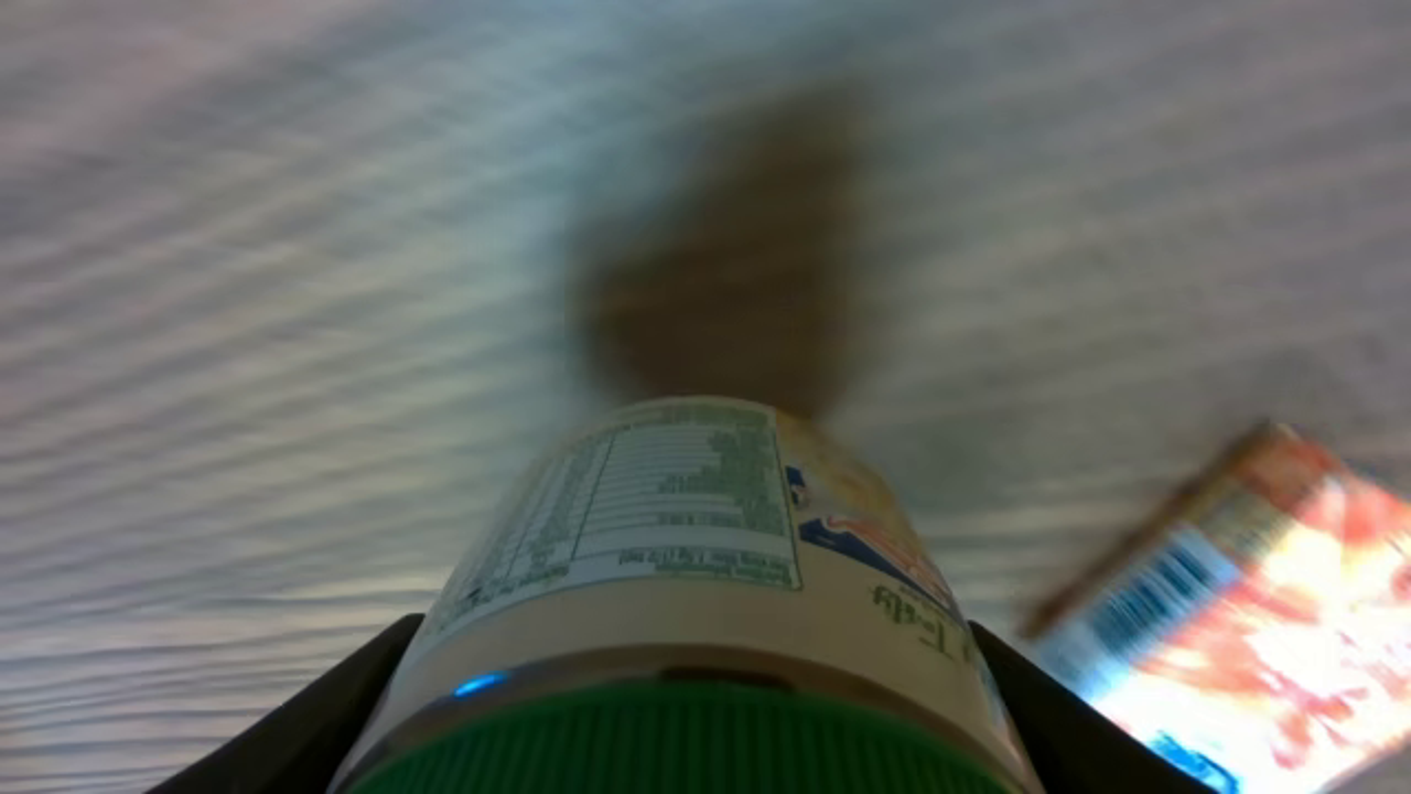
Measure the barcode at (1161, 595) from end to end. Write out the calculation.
True size ≈ 2.8 cm
Edges: (1105, 646), (1209, 554)
Size in the image = sqrt((1209 - 1105)^2 + (646 - 554)^2) = 139 px
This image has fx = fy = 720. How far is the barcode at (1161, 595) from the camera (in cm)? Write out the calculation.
Depth = focal length * true size / size in the image = 720 * 2.8 / 139 = 14.5 cm
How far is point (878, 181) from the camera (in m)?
0.130
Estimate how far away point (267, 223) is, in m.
0.138
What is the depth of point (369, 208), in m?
0.136
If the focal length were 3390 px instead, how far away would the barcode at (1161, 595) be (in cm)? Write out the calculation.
Depth = focal length * true size / size in the image = 3390 * 2.8 / 139 = 68.3 cm
